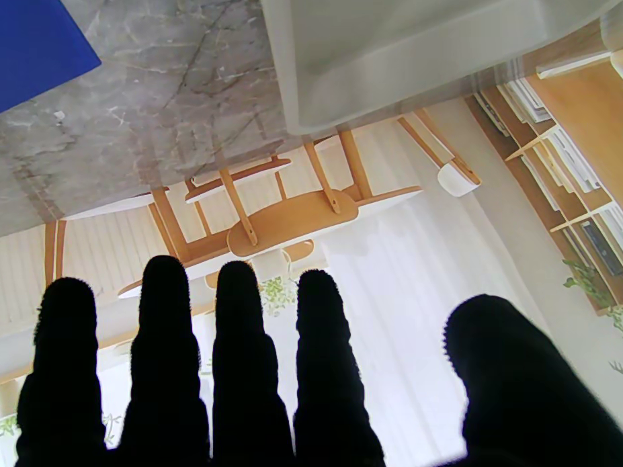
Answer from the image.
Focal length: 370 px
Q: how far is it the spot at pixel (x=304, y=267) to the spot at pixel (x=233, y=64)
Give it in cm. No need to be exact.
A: Roughly 28cm
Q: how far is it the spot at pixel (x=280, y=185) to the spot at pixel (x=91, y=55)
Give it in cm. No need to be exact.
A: Roughly 34cm
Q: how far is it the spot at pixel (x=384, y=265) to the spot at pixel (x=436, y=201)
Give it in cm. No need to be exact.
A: Roughly 12cm
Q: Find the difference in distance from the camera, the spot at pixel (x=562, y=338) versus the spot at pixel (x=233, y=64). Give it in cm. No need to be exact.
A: Roughly 25cm
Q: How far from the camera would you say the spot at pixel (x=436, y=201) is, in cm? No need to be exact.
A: Roughly 52cm
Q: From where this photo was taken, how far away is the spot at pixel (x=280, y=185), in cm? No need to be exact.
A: Roughly 51cm
